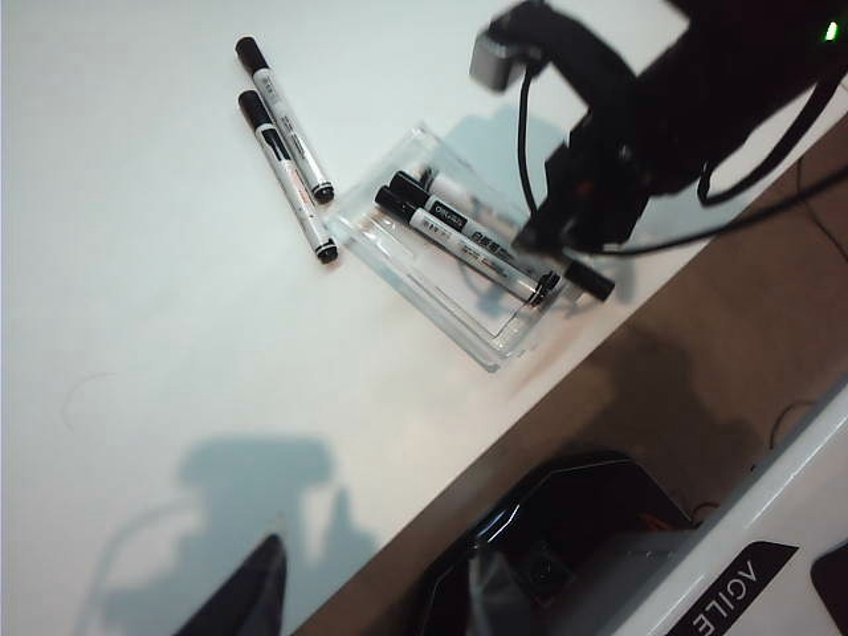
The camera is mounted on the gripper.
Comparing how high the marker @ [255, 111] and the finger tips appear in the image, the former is higher.
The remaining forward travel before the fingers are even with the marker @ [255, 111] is 40.2 centimeters.
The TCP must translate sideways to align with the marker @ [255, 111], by 12.9 centimeters to the left.
